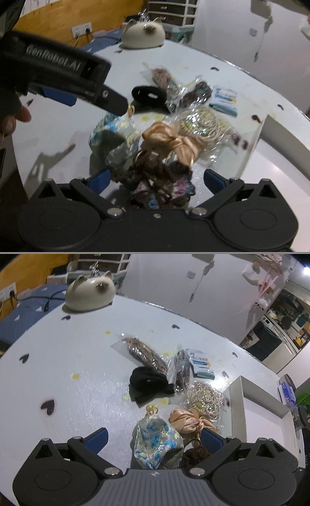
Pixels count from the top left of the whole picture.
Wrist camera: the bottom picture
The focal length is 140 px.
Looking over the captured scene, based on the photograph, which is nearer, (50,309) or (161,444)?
(161,444)

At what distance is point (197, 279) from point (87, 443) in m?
1.20

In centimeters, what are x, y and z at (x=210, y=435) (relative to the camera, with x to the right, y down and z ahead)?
(5.2, 3.7, 12.4)

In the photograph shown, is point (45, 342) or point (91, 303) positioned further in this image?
point (91, 303)

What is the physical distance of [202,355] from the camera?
398 millimetres

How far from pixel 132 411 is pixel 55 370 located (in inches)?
7.20

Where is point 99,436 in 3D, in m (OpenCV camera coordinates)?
(-0.050, 0.038, 0.122)

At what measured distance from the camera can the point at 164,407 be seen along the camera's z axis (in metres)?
0.28

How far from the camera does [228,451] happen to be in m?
0.08

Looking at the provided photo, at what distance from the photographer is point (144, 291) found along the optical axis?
95.3 cm

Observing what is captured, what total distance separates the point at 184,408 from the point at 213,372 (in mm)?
172

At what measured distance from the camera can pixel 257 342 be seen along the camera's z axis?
42.49 inches

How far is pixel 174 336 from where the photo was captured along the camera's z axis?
1.377 feet

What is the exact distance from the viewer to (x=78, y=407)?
0.23 m

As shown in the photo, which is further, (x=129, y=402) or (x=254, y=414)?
(x=254, y=414)

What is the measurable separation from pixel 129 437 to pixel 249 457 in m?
0.19

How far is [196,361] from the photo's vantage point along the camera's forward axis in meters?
0.37
